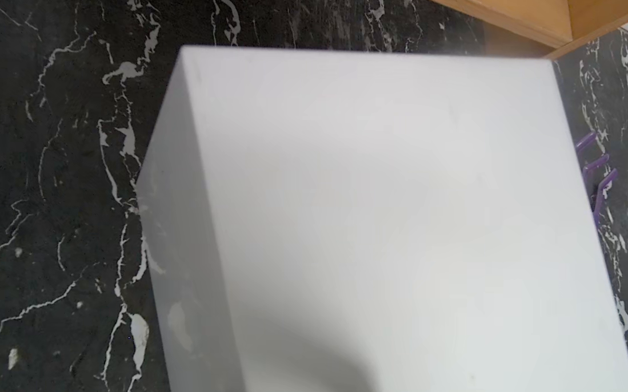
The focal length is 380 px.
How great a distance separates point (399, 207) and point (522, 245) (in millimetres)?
57

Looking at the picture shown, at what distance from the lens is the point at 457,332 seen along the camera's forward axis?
115 mm

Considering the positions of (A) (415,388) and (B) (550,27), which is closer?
(A) (415,388)

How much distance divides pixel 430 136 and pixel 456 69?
3.0cm

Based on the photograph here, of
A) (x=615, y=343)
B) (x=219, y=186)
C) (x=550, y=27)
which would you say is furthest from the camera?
(x=550, y=27)

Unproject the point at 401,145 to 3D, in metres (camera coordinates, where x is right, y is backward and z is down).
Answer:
(0.026, -0.118, -0.014)

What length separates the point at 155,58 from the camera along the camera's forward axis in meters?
0.22

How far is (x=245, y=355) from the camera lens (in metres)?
0.09

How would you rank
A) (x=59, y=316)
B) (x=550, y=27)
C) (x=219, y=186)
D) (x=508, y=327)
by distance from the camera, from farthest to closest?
1. (x=550, y=27)
2. (x=59, y=316)
3. (x=508, y=327)
4. (x=219, y=186)

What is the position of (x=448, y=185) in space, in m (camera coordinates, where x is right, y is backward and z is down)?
(0.043, -0.124, -0.003)

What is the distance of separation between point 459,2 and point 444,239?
0.18 meters

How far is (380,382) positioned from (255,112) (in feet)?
0.24

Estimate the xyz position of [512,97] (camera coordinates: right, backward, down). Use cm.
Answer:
(7.6, -15.0, -3.5)

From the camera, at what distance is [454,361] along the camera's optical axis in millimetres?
112

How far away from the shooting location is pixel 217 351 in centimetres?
10.2

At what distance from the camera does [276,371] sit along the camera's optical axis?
0.09 meters

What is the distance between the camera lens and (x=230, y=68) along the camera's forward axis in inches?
3.96

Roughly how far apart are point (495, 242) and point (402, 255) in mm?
41

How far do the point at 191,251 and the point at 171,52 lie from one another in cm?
15.0

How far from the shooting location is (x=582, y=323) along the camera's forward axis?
14.5cm

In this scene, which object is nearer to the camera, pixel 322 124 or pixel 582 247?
pixel 322 124

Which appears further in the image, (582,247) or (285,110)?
(582,247)

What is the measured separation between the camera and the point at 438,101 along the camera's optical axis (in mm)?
130
